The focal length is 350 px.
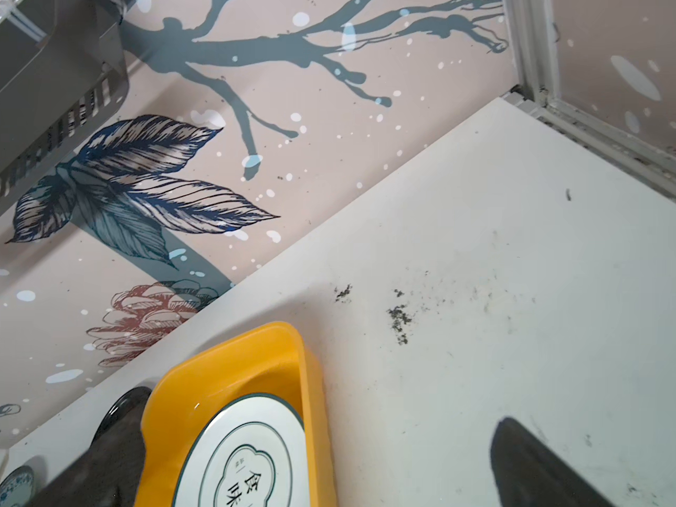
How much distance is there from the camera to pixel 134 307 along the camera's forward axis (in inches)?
23.64

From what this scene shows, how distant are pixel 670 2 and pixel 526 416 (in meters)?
0.358

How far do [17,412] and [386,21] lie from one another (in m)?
0.918

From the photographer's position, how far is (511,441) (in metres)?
0.092

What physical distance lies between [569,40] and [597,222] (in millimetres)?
234

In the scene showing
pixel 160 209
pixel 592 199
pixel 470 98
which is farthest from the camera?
pixel 470 98

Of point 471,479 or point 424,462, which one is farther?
point 424,462

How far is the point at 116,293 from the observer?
0.574m

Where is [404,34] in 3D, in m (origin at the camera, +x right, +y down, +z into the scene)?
(0.086, -0.268, 0.456)

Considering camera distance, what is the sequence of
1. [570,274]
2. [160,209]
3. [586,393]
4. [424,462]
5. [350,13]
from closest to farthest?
1. [586,393]
2. [424,462]
3. [570,274]
4. [350,13]
5. [160,209]

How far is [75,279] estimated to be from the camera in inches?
21.09

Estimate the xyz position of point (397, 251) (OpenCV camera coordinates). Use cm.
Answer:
(7.9, -0.4, 48.2)

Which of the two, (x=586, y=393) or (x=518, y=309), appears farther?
(x=518, y=309)

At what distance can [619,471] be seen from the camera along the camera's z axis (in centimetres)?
28.3

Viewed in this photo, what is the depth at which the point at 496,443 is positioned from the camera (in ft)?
0.326

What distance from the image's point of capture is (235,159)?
496 mm

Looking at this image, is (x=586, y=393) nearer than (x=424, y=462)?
Yes

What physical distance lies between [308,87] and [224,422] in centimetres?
40.6

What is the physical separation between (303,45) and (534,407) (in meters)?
0.439

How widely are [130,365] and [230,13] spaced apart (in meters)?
0.577

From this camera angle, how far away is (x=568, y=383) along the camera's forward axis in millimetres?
323

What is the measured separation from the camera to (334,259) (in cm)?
52.9

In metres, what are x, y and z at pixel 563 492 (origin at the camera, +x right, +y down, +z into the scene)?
(0.044, 0.043, 0.074)
